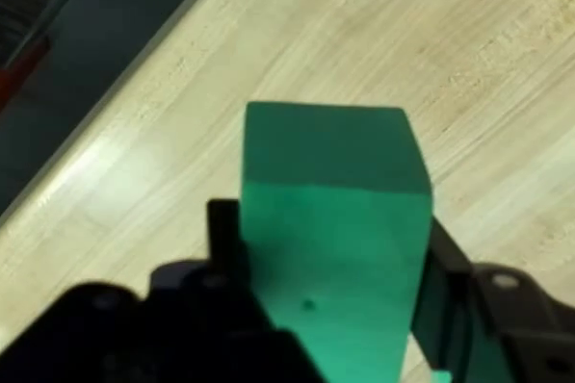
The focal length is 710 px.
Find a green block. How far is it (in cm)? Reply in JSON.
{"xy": [334, 205], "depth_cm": 14.0}
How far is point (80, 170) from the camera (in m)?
0.433
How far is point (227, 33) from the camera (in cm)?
38.5
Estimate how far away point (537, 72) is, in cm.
39.0
